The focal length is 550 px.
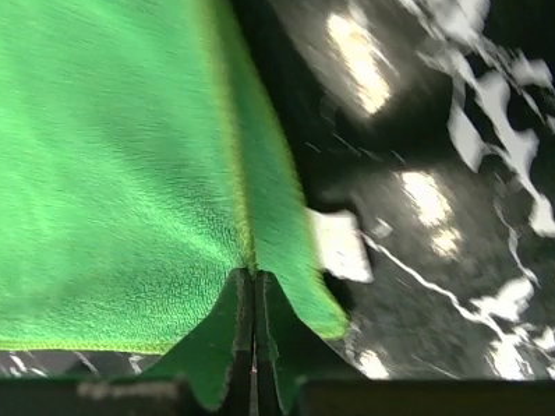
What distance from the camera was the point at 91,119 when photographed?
19.2cm

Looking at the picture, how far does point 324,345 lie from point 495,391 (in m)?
0.06

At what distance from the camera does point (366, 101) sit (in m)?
0.15

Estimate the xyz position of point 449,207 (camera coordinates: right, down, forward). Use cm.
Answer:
(5.0, 0.0, 15.9)

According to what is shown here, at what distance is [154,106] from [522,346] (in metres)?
0.14

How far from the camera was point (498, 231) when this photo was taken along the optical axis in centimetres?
15.6

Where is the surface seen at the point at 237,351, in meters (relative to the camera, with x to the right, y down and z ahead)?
(-0.007, 0.024, 0.091)

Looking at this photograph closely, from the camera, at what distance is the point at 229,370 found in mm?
82

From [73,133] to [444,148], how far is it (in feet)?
0.43

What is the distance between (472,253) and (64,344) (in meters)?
0.18

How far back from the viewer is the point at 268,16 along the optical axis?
155 mm

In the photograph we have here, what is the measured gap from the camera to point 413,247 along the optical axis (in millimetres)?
171

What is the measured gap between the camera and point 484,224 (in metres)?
0.16

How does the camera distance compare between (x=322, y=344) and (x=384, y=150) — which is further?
(x=384, y=150)

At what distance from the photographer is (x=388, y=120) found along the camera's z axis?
0.15m

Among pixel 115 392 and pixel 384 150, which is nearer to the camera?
pixel 115 392

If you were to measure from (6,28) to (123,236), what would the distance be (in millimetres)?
85

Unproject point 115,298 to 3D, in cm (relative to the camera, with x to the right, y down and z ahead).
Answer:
(-6.7, 3.7, 22.1)

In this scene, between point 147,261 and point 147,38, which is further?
point 147,261

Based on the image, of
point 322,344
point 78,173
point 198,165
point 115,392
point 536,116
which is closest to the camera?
point 115,392

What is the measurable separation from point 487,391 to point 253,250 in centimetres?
15.6

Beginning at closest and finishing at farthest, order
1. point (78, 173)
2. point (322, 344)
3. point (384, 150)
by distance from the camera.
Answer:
point (322, 344) < point (384, 150) < point (78, 173)

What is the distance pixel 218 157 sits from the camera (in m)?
0.18
